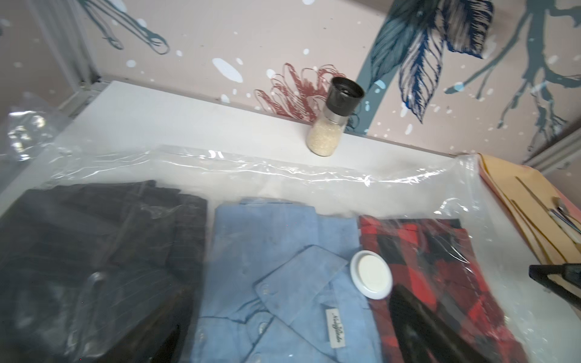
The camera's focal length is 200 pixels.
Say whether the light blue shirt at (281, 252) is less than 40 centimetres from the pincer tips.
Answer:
yes
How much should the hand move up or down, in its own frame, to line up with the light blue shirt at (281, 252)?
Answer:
down: 10.5 centimetres
